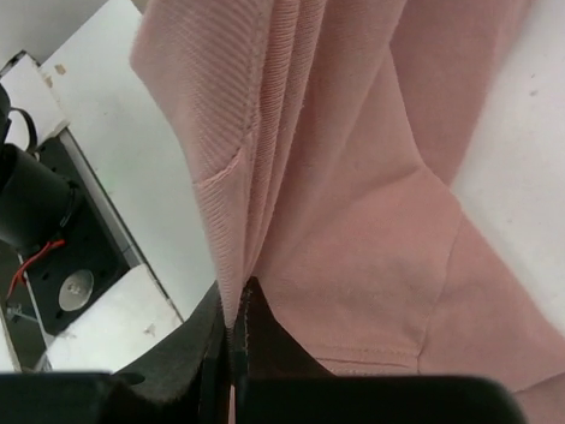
In this image, the depth of the t-shirt seen at (x=373, y=178) is roughly 218 millimetres.
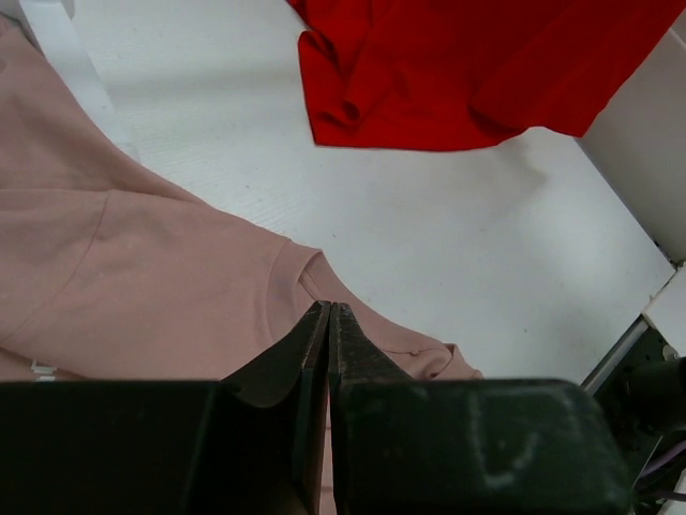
In this image, the depth of the point at (x=396, y=372) is roughly 82 millimetres.
